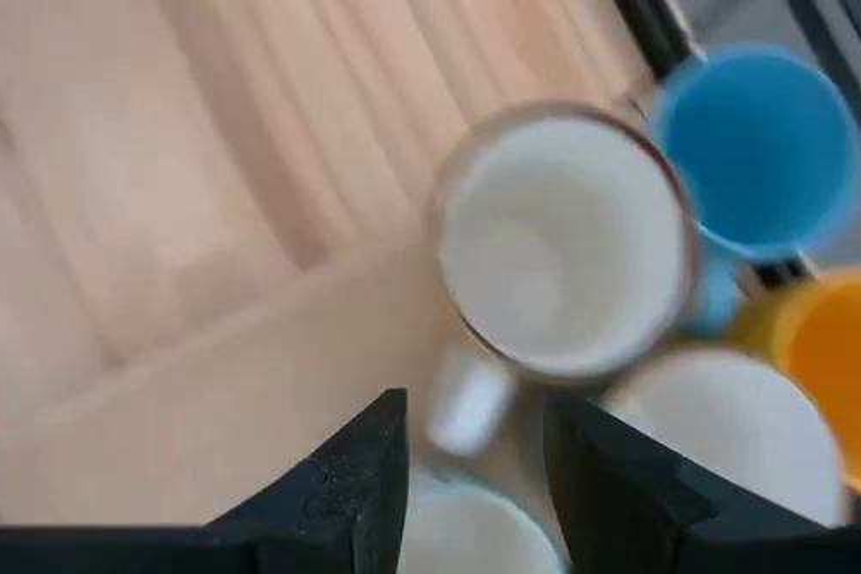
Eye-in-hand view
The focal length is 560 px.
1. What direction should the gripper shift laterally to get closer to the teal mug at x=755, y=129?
right
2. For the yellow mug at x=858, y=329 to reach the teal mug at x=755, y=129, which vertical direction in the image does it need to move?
up
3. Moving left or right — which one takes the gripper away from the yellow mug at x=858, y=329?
left
